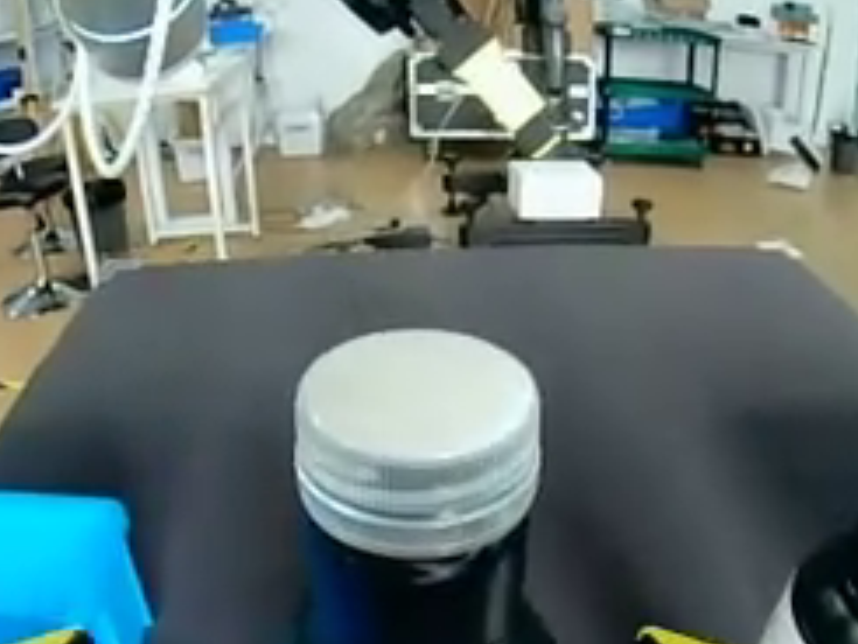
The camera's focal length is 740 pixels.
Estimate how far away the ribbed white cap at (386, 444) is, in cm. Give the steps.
Physical span ≈ 3.7 cm
Edges: (295, 444), (537, 444)
Span in pixels = 537 - 295 = 242 px
Depth = focal length * physical span / span in pixels = 740 * 3.7 / 242 = 11.3 cm
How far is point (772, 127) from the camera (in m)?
3.853
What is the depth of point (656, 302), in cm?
58.2
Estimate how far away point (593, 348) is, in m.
0.522
